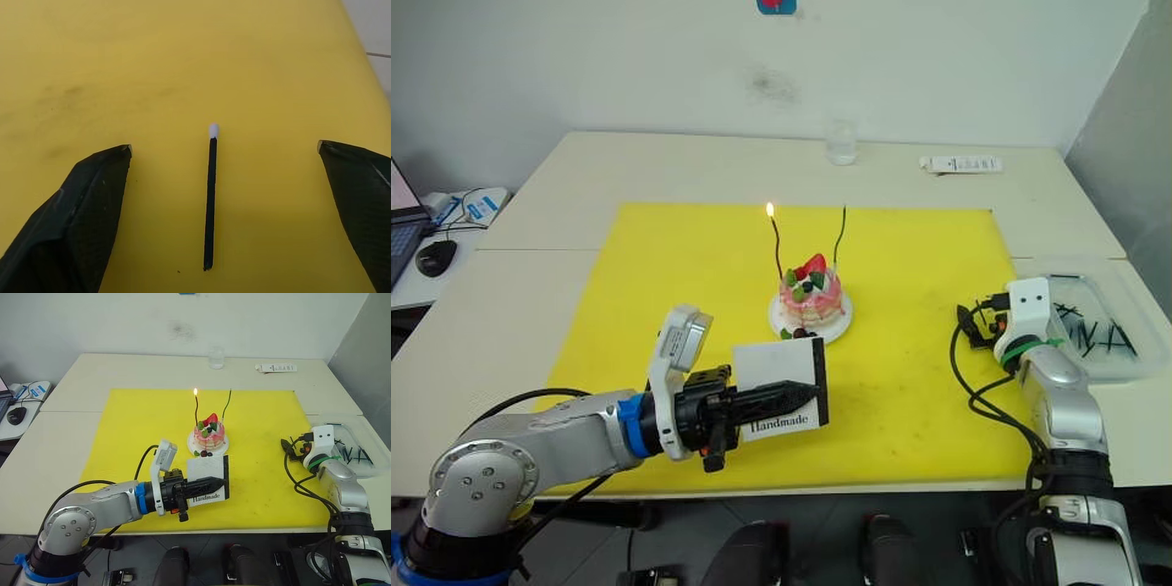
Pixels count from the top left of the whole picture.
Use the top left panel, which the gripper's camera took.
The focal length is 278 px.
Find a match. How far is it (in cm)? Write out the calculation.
Position in the image: (210, 196)
Edges: (208, 270), (214, 123)
Size in pixels = √((214 - 208)² + (270 - 123)²) = 147 px
True size ≈ 5.1 cm
Distance = focal length × true size / size in pixels = 278 × 5.1 / 147 = 9.6 cm
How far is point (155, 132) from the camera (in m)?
0.110
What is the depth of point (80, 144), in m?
0.108
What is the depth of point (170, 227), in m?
0.089
